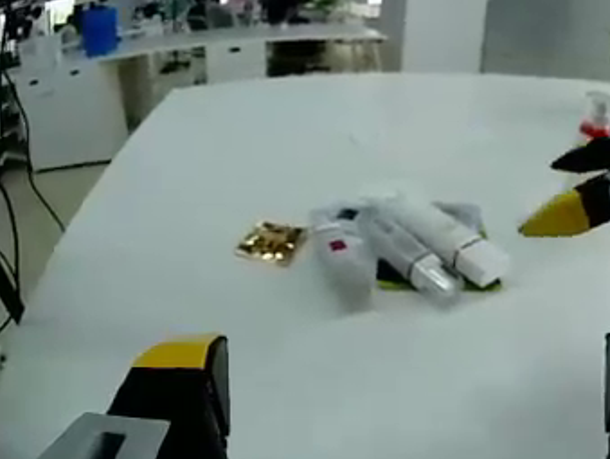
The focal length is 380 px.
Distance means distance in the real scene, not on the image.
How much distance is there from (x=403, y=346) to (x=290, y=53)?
11.546 feet

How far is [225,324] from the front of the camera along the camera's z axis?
0.317m

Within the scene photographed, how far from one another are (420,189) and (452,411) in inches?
12.47

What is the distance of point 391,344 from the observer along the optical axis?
28.5cm

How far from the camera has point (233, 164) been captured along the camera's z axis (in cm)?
58.1

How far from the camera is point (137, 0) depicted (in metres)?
4.630

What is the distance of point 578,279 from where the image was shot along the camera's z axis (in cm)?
30.6

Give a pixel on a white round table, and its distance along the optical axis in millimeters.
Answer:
(391,452), 210 millimeters

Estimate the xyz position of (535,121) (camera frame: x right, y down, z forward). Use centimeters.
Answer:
(50.7, -23.6, 71.0)

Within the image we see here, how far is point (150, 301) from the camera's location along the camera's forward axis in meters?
0.343

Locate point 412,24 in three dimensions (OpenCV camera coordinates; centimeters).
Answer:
(73.6, -150.3, 242.0)

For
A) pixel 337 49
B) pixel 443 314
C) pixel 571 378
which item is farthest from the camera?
pixel 337 49

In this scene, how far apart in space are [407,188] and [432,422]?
0.329 meters

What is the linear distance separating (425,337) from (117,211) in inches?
16.52

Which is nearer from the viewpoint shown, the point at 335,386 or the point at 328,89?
the point at 335,386

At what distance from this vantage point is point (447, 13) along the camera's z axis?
7.810ft

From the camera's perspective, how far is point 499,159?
0.547 meters
